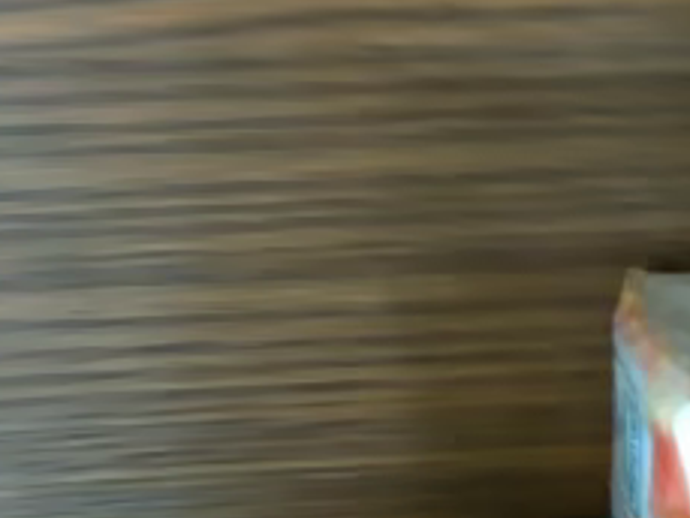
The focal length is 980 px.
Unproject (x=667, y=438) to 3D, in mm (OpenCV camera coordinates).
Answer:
(23, 13, 68)

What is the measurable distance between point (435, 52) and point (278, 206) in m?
0.019

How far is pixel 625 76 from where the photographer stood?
0.273 feet

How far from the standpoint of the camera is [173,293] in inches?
3.54

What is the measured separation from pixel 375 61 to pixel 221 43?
0.50 inches

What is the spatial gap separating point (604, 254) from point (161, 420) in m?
0.043

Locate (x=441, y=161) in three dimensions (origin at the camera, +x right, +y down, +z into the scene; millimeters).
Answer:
(9, -9, 86)

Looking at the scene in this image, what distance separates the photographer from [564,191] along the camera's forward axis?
0.086 m

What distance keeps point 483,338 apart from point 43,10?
1.81 inches

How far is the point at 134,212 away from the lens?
8.8 cm

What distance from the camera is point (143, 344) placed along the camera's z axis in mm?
91

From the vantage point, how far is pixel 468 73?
0.084 meters

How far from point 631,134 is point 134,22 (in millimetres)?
43

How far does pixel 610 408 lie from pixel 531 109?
0.030 meters

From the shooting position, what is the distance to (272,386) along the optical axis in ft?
0.301

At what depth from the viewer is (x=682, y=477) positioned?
68 millimetres

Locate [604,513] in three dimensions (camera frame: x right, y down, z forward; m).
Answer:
(0.026, 0.025, 0.094)

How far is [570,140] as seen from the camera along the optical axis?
8.5cm
